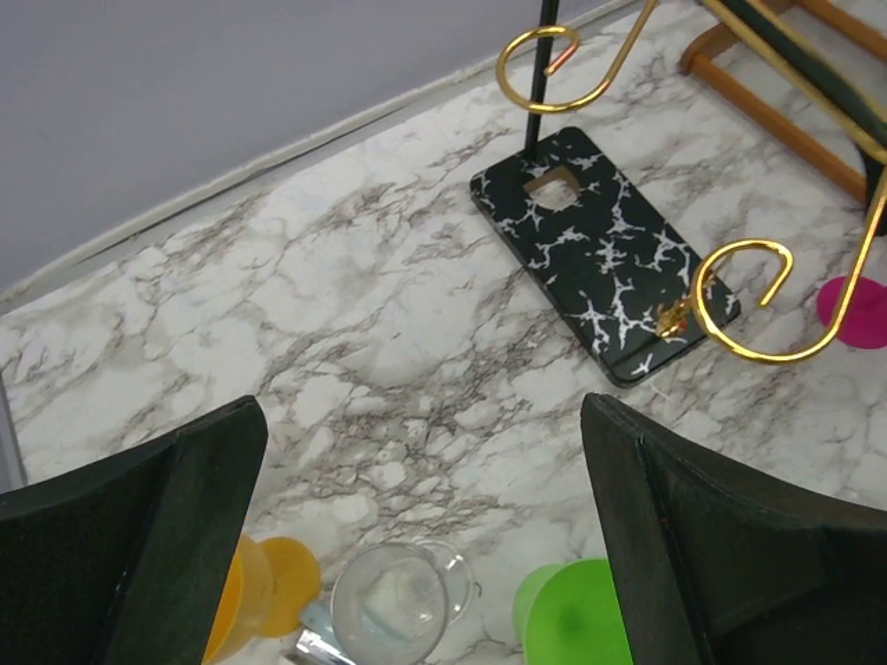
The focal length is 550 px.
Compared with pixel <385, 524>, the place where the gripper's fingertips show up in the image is higher.
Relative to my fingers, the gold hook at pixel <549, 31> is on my right.
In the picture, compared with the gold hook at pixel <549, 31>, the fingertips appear lower.
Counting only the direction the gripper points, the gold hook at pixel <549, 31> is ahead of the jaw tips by 8.3 inches.
